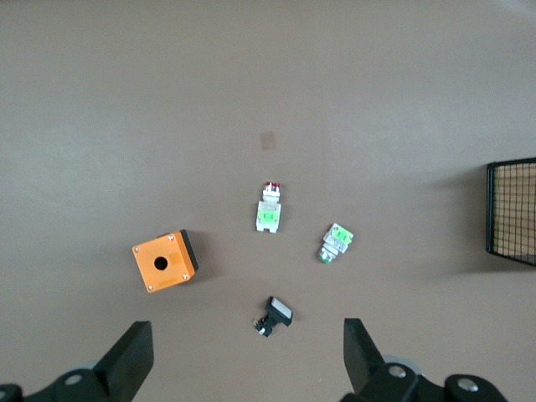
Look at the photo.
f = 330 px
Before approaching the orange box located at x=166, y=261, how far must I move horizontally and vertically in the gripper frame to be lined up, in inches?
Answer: left 6.2 inches, then down 2.4 inches
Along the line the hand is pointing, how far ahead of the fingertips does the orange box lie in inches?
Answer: around 13.9 inches
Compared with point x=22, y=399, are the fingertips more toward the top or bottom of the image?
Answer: top
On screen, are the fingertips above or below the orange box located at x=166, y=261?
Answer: below
